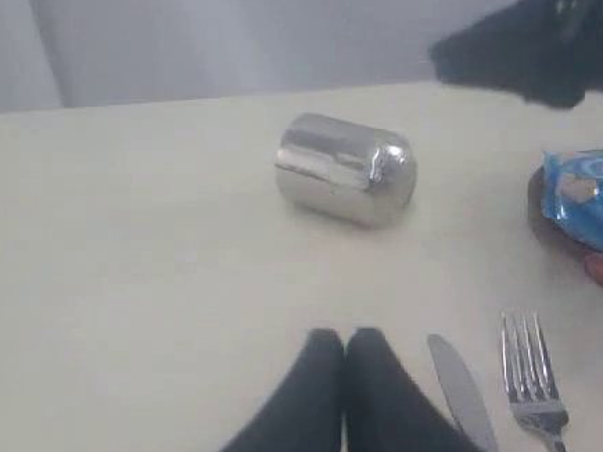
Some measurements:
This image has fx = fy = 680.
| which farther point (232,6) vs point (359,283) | point (232,6) |
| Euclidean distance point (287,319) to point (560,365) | 15.6 cm |
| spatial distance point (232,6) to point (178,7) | 5.9 cm |
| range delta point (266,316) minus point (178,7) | -35.2 cm |
